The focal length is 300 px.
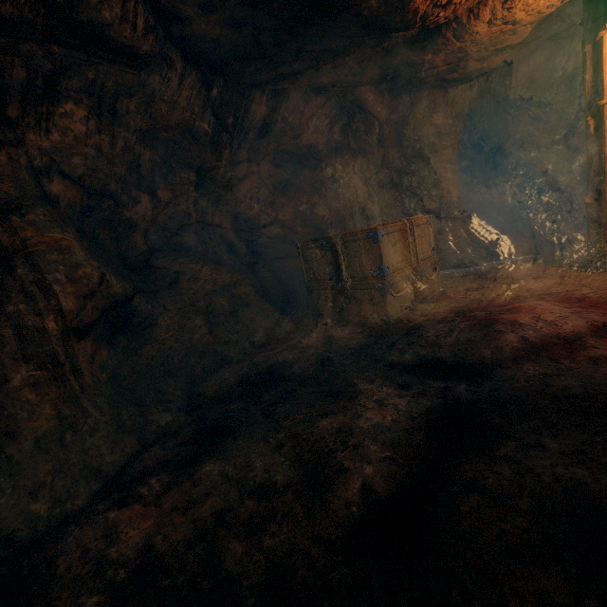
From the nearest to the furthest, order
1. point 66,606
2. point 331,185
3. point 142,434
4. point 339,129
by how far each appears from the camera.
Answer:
point 66,606 < point 142,434 < point 339,129 < point 331,185

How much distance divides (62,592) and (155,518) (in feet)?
1.86

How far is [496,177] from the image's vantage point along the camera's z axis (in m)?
17.6

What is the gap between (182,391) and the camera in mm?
4438

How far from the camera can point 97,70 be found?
392cm

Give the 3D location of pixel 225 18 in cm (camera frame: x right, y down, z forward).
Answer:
(-114, -417, 444)

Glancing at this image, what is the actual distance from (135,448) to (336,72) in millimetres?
7952

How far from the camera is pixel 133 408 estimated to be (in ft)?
11.7

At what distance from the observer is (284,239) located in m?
8.92

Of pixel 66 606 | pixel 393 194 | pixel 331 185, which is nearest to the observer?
pixel 66 606

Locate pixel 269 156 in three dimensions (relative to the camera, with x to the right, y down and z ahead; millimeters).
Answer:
(-914, -3979, 8242)

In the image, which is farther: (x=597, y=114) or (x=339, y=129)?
(x=339, y=129)

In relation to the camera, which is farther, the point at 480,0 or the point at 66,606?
the point at 480,0

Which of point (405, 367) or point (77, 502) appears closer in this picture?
point (77, 502)

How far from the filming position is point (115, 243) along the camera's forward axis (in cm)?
574

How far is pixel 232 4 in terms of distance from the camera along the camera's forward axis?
4223 millimetres

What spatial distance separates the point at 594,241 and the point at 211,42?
25.3ft

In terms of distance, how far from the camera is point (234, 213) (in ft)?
26.6

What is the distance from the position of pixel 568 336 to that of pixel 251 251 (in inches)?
288

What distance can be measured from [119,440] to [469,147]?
1962cm

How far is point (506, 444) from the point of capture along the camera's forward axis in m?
2.23

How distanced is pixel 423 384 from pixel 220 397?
2.59 meters

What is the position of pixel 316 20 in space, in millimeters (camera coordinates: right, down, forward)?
(185, -4092, 4387)
